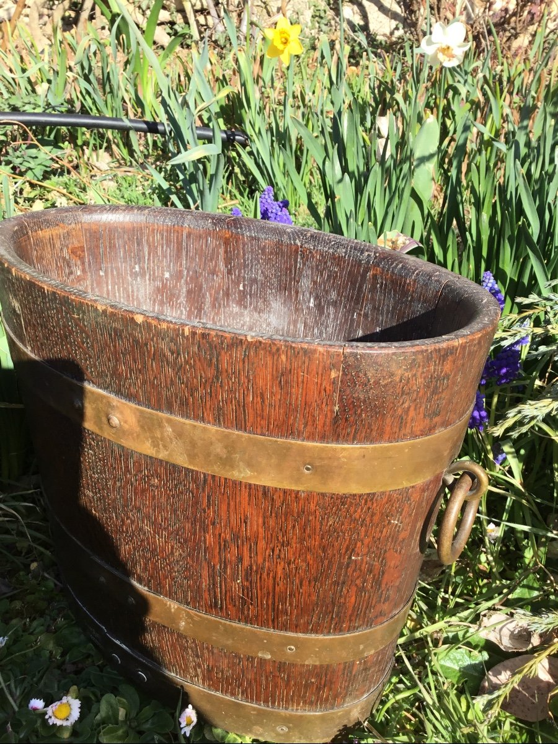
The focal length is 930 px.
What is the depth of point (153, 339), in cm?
65.8
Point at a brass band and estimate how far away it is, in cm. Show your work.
Position in the image: (244, 446)
Edge pixels: (21, 376), (441, 472)
Span in the image = √((441 - 21)² + (472 - 376)²) = 431 px
Actual span ≈ 31.3 cm
Distance = focal length · actual span / span in the image = 930 · 31.3 / 431 = 67.5 cm
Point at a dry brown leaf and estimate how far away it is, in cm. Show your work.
Position in the image: (507, 632)
Edge pixels: (480, 621), (539, 644)
Span in the image = √((539 - 480)² + (644 - 621)²) = 63 px
Actual span ≈ 5.8 cm
Distance = focal length · actual span / span in the image = 930 · 5.8 / 63 = 85.6 cm
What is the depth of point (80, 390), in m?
0.710
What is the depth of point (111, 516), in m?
0.752
